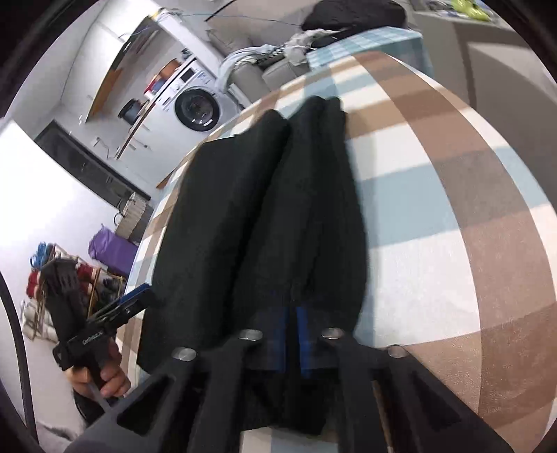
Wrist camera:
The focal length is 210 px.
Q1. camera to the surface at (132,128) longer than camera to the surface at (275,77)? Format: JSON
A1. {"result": true}

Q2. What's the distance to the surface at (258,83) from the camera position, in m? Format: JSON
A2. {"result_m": 1.5}

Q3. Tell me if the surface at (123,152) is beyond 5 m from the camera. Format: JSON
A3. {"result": false}

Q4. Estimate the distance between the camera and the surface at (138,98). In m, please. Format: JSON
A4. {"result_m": 2.0}

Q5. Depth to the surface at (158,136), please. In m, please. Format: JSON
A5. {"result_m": 2.2}

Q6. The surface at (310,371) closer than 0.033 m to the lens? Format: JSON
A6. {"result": false}

